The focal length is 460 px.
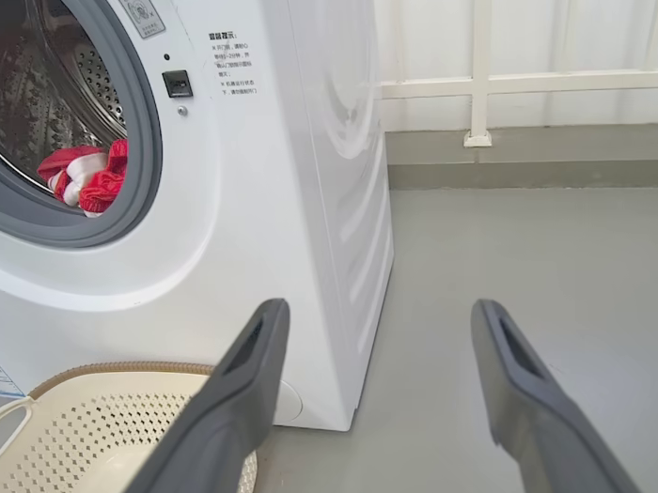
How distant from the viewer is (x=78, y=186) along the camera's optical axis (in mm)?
589

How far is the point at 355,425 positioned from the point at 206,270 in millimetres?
316

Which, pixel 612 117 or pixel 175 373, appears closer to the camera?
pixel 175 373

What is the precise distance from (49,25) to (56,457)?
0.684 metres

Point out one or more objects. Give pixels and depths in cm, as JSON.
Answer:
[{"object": "white railing", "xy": [609, 78], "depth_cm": 112.7}, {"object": "clothes", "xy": [83, 177], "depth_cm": 58.5}]

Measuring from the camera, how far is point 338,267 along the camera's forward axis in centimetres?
54.0

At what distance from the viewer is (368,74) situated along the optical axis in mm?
681

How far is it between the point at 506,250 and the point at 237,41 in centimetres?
76.0

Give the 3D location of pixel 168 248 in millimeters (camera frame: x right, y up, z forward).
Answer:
(-174, -3, 515)

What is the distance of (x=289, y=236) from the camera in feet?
1.462

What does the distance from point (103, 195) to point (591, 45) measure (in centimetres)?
117.0

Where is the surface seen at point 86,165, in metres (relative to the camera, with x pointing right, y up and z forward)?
(-0.295, 0.097, 0.588)

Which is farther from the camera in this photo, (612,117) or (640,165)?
(612,117)

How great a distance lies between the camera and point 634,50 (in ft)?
3.630

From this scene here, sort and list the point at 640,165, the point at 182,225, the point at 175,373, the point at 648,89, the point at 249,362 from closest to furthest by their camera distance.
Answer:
the point at 249,362 → the point at 182,225 → the point at 175,373 → the point at 640,165 → the point at 648,89

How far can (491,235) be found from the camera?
1012 millimetres

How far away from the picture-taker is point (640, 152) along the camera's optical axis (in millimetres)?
1088

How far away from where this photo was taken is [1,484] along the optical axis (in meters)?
0.527
